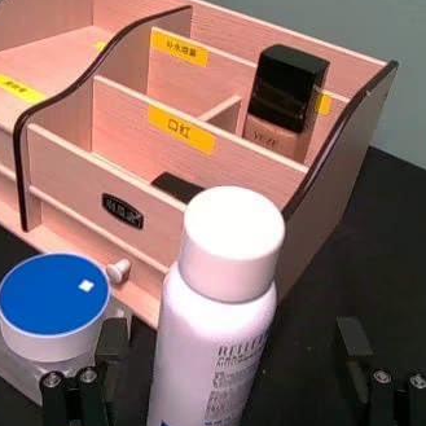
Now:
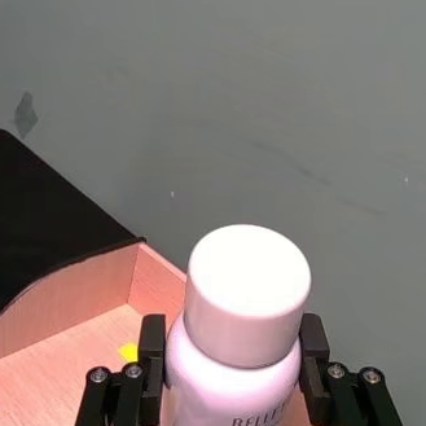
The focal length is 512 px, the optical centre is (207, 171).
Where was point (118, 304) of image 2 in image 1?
[86, 24]
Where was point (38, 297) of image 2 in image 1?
out of view
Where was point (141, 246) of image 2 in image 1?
out of view
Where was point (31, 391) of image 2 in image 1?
[32, 64]
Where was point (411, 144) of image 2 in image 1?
out of view
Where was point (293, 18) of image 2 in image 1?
out of view
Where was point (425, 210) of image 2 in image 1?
out of view
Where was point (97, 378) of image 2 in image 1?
on the gripper
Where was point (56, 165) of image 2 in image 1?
out of view
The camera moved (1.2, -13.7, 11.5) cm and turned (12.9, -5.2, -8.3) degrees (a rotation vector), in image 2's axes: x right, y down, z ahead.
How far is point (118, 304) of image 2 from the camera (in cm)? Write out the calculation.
In image 1: (86, 24)
Lens distortion: small
Without the rotation = (86, 24) rotated by (-12.9, 5.2, 8.3) degrees = (151, 132)
Parallax in y = 132 - 304 = -172 px
Pixels from centre = 132 - 171 = -39 px
Depth = (focal length * move down - pixels from centre * move ahead) / parallax = (512 * (-13.7) - (-39) * 11.5) / (-172) = (-7014.4 - (-448.5)) / (-172) = -6565.9 / (-172) = 38.2 cm
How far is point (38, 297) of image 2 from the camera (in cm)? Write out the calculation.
In image 1: out of view, so can't triangulate
Depth by eye: about 31.4 cm
